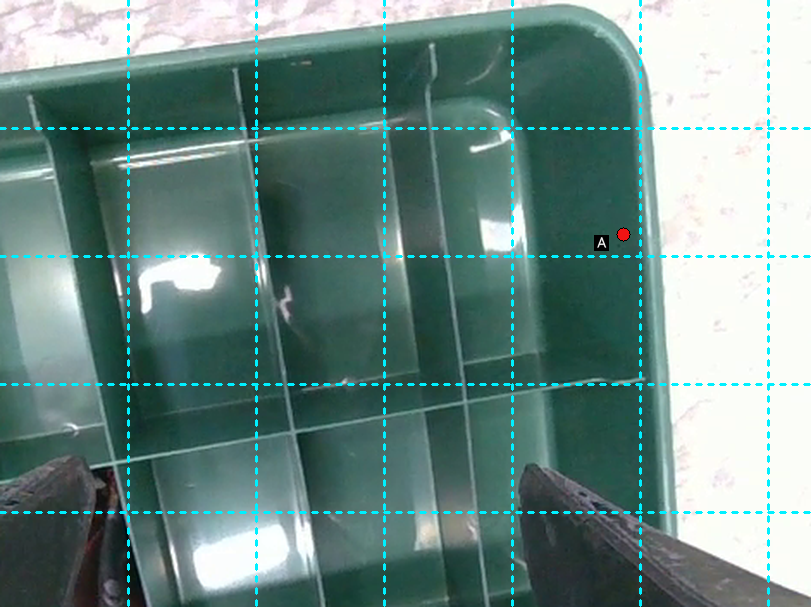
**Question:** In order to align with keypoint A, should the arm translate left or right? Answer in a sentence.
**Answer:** The side of the gripper that keypoint A is on is the right.

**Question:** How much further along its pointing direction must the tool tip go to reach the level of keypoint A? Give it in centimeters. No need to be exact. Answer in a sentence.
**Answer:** The forward distance from the fingertips along the tool axis to keypoint A is 12 centimetres.

